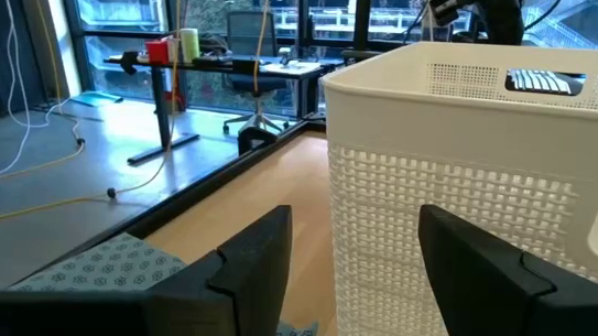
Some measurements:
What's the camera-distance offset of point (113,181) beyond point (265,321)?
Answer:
Something like 2.52 meters.
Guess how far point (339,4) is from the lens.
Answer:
Roughly 3.31 meters from the viewpoint.
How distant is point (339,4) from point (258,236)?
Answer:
The distance is about 3.60 meters.
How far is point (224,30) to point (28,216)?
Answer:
~2.40 meters
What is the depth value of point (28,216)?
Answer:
Its depth is about 2.14 meters.
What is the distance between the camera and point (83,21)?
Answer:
4.19 meters, roughly.
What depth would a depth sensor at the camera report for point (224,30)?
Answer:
Roughly 3.64 meters.
